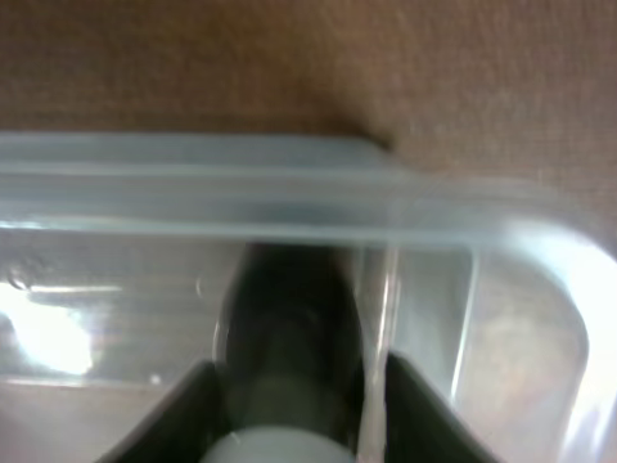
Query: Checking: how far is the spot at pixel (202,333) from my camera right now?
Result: The depth is 6.9 in.
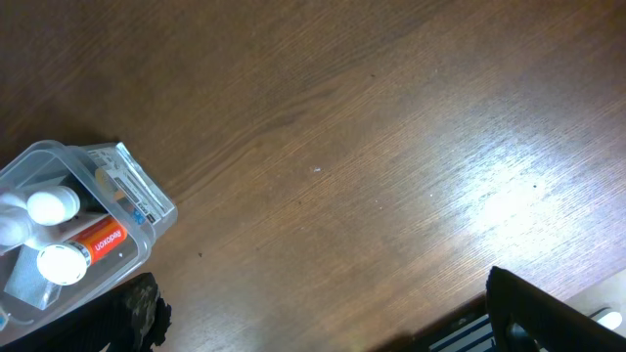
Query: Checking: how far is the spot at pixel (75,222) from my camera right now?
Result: The depth is 11.1 in.
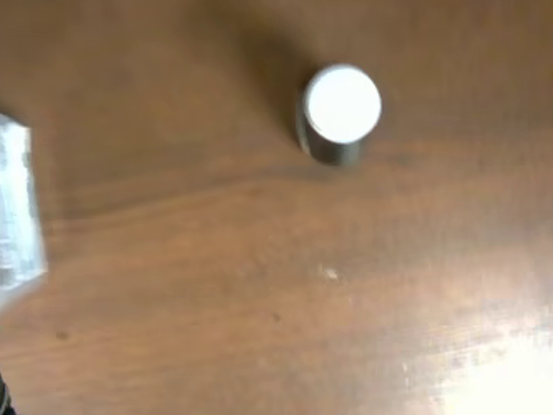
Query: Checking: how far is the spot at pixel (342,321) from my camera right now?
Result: The depth is 13.7 in.
